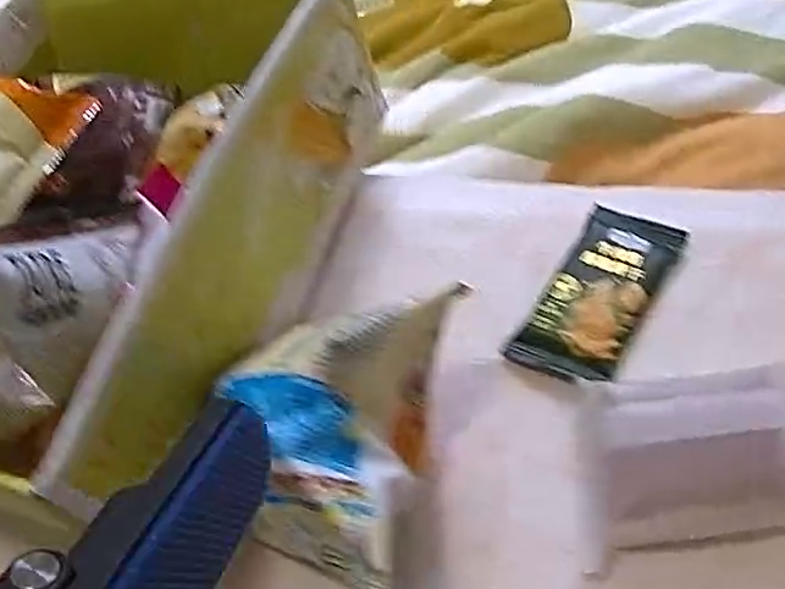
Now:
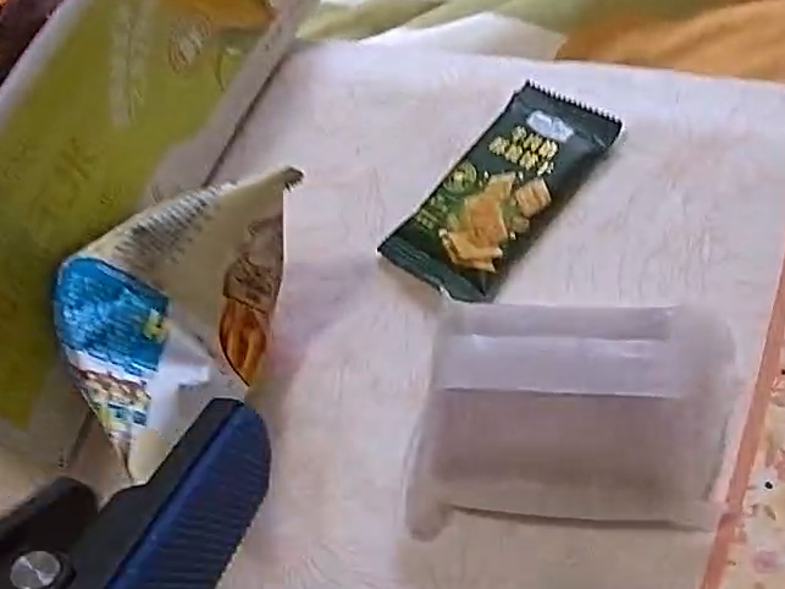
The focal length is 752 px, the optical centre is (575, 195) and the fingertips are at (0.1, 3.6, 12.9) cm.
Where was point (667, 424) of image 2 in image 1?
out of view
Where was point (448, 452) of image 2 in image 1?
[618, 501]
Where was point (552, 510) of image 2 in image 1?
[711, 530]
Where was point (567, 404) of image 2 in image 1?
[711, 445]
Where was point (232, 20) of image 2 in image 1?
[325, 155]
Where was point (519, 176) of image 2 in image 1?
[615, 281]
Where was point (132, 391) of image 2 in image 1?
[350, 488]
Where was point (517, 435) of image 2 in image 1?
[673, 477]
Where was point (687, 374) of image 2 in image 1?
out of view
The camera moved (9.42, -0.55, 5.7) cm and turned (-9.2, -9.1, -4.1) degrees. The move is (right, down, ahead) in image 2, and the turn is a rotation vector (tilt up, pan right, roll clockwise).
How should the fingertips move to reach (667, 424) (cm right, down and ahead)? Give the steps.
Same point in image 1: out of view, so can't triangulate
Estimated depth ≈ 20.9 cm
Right of the camera ≈ 2.6 cm
Down from the camera ≈ 6.6 cm
Offset = (right, down, depth) − fingertips = (2.6, 6.6, 20.9) − (0.1, 3.6, 12.9) = (2.5, 3.0, 8.0) cm
Between the fingers? no
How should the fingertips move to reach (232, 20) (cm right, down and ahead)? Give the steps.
Same point in image 1: (325, 155)
Lens distortion: too large to triangulate
Estimated depth ≈ 31.0 cm
Right of the camera ≈ -15.6 cm
Down from the camera ≈ -8.0 cm
Offset = (right, down, depth) − fingertips = (-15.6, -8.0, 31.0) − (0.1, 3.6, 12.9) = (-15.7, -11.6, 18.1) cm
Between the fingers? no
